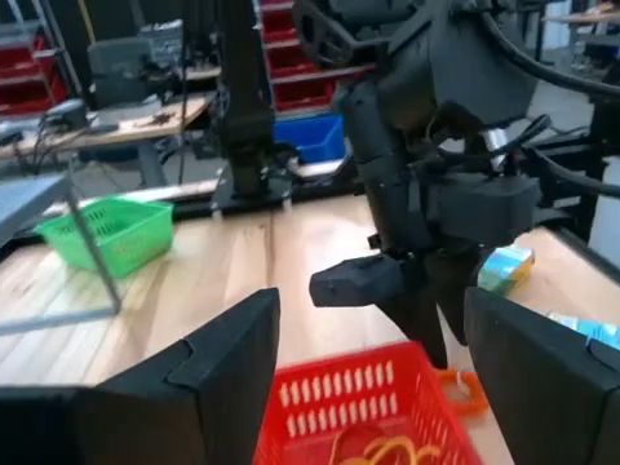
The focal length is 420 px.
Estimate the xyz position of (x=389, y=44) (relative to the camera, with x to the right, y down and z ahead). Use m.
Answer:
(0.047, -0.111, 0.244)

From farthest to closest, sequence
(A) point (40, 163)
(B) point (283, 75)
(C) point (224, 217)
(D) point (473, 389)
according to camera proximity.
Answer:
1. (B) point (283, 75)
2. (A) point (40, 163)
3. (C) point (224, 217)
4. (D) point (473, 389)

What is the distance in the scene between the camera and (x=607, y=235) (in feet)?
6.507

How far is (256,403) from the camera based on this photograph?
0.286 ft

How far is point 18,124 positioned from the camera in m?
2.076

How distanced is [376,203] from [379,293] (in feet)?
0.232

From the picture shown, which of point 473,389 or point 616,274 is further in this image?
point 616,274

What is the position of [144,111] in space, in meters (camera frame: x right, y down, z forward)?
(-0.819, -0.599, 2.130)

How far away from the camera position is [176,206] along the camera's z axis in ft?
2.255

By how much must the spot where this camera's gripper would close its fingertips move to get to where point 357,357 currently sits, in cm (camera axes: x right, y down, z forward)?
(1.4, 6.1, 16.0)

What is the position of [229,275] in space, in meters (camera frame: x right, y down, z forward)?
(-0.093, 0.051, 0.497)

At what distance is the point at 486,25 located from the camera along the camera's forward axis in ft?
0.683

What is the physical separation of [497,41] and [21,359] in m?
0.481

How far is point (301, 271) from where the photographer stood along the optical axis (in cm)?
48.1

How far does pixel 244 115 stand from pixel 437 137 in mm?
386

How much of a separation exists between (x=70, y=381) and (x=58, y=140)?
1.720m

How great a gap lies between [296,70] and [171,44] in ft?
4.543

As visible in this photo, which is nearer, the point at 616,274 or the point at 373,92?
the point at 373,92

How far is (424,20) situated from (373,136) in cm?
7.4

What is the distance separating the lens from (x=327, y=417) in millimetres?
280

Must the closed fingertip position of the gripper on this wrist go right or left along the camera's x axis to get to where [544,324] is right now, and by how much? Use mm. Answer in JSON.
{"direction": "right", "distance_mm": 28}

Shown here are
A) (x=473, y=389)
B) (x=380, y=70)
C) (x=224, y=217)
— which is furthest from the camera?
(x=224, y=217)

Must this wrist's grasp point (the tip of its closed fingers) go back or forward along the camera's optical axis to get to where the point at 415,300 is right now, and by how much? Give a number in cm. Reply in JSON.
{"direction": "forward", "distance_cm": 16.6}

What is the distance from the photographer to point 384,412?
0.282 metres

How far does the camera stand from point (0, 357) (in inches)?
16.75

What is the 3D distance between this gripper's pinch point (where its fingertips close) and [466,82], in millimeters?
151

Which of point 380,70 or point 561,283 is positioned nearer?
point 380,70
